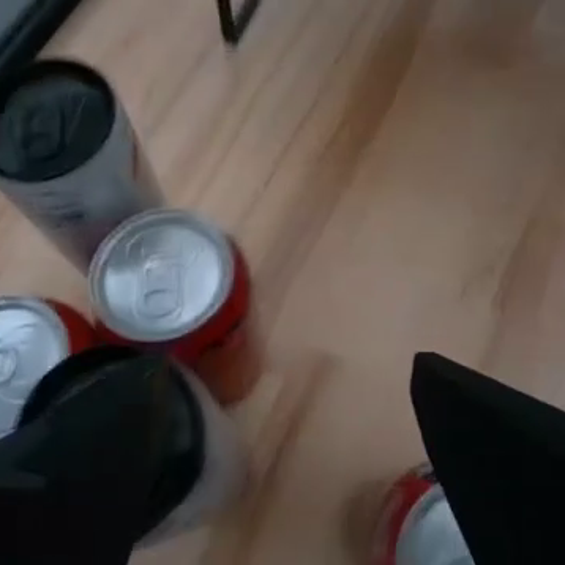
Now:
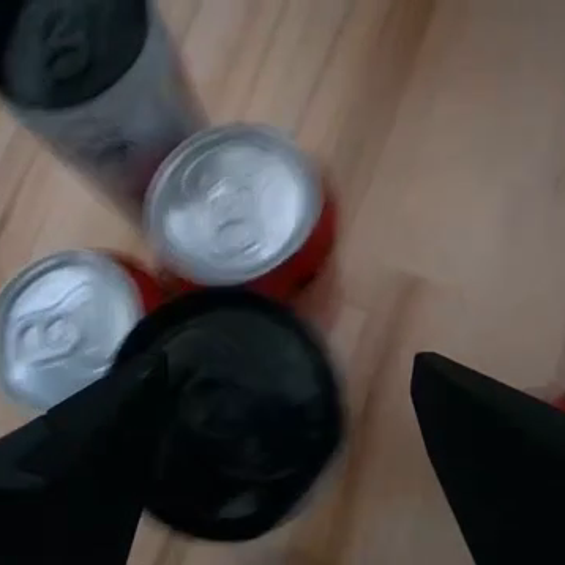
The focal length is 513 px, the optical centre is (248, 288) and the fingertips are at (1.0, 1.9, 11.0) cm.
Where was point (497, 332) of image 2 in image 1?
[393, 413]
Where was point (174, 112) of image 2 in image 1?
[131, 191]
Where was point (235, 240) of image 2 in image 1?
[159, 306]
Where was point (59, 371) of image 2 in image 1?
out of view
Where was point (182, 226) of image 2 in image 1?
[117, 288]
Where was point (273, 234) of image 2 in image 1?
[191, 305]
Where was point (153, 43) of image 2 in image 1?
[115, 140]
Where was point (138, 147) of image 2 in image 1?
[92, 217]
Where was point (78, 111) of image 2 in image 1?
[43, 184]
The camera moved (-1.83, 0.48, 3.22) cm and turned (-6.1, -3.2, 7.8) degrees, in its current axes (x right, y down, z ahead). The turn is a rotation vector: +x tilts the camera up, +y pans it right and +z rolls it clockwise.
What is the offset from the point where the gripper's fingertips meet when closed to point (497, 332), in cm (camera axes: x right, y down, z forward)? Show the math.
In image 1: (393, 413)
Lens distortion: small
Without the rotation = (393, 413) rotated by (6.1, 3.2, -7.8) degrees = (434, 336)
Shift in x = 434 − 497 = -63 px
Pixels from centre = 434 − 248 = 186 px
Depth = (focal length × move right − pixels from centre × move ahead) / shift = (513 × (-1.83) − 186 × 3.22) / (-63) = (-938.79 − 598.92) / (-63) = -1537.71 / (-63) = 24.4 cm
Right of the camera ≈ 12.0 cm
Down from the camera ≈ 2.1 cm
Offset = (right, down, depth) − fingertips = (12.0, 2.1, 24.4) − (1.0, 1.9, 11.0) = (11.0, 0.2, 13.4) cm
Is that point where the fingertips would close? no
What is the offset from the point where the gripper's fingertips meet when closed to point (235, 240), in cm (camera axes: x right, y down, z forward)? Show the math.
In image 1: (159, 306)
Lens distortion: small
Without the rotation = (159, 306) rotated by (6.1, 3.2, -7.8) degrees = (188, 261)
Shift in x = 188 − 235 = -47 px
Pixels from centre = 188 − 248 = -60 px
Depth = (focal length × move right − pixels from centre × move ahead) / shift = (513 × (-1.83) − (-60) × 3.22) / (-47) = (-938.79 − (-193.2)) / (-47) = -745.59 / (-47) = 15.9 cm
Right of the camera = (x − centre x) × depth / focal length = (235 − 248) × 15.9 / 513 = -0.4 cm
Down from the camera = (y − centre y) × depth / focal length = (240 − 288) × 15.9 / 513 = -1.5 cm
Offset = (right, down, depth) − fingertips = (-0.4, -1.5, 15.9) − (1.0, 1.9, 11.0) = (-1.4, -3.4, 4.9) cm
Is that point where the fingertips would close? no
